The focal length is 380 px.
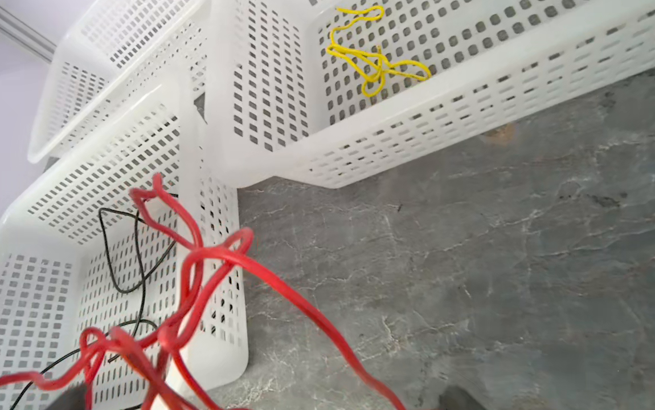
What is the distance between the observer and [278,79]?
0.325m

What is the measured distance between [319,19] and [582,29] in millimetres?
279

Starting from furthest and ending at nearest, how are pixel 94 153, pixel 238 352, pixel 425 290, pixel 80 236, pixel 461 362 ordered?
1. pixel 80 236
2. pixel 94 153
3. pixel 238 352
4. pixel 425 290
5. pixel 461 362

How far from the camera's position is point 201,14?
349 mm

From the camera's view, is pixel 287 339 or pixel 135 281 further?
pixel 135 281

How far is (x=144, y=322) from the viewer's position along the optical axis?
360mm

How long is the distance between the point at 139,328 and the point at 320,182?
0.799 feet

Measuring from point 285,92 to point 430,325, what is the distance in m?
0.200

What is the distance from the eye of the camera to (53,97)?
0.504 meters

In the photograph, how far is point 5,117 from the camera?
2.230 feet

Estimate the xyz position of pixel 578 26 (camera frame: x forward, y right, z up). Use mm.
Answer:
(157, 90, 62)

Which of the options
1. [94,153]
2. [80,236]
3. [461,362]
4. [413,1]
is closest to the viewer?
[461,362]

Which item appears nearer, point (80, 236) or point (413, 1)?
point (413, 1)

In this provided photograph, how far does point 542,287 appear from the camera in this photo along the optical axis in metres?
0.229

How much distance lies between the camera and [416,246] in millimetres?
269

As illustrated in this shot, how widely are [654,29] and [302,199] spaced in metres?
0.224

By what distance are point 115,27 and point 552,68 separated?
610 millimetres

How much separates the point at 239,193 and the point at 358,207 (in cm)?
13.1

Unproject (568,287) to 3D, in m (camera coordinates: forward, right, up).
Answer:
(0.225, 0.121, -0.040)

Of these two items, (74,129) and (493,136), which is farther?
(74,129)

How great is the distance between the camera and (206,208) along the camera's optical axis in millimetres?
269

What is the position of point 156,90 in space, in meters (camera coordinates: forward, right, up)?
(0.321, -0.154, 0.097)

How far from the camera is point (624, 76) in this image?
23.5 cm
